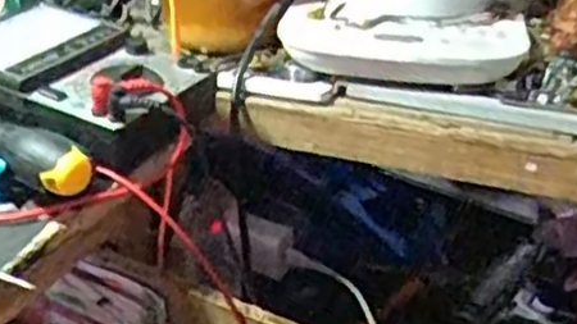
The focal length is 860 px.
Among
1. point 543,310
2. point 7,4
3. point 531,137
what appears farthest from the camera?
point 543,310

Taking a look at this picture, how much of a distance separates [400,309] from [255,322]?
0.38 m

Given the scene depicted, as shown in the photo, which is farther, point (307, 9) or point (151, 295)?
point (307, 9)

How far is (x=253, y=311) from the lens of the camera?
0.53 m

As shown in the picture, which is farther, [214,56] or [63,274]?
[214,56]

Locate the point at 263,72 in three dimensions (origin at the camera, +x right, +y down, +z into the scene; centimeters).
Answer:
(-1.8, -6.3, 61.2)

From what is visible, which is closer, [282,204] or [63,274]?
[63,274]

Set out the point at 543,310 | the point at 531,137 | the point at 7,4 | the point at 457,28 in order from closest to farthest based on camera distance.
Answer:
the point at 531,137 → the point at 457,28 → the point at 7,4 → the point at 543,310

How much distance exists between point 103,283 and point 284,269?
0.516 ft

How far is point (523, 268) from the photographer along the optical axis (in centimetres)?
89.2

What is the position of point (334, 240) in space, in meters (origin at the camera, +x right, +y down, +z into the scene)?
(0.047, 0.082, 0.903)

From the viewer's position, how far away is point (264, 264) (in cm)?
66.0

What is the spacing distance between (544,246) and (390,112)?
0.41m

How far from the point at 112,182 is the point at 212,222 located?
0.16 metres

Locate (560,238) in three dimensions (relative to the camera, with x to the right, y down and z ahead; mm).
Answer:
(275, 79, 905)

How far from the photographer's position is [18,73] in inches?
20.41

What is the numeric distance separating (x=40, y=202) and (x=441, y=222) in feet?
1.80

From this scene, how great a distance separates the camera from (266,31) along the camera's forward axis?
0.63 meters

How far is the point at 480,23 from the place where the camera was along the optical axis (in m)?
0.62

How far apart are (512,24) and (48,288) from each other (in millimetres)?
370

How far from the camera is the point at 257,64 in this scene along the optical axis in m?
0.61

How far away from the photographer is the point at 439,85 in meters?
0.57

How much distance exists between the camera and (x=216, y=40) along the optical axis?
25.44 inches
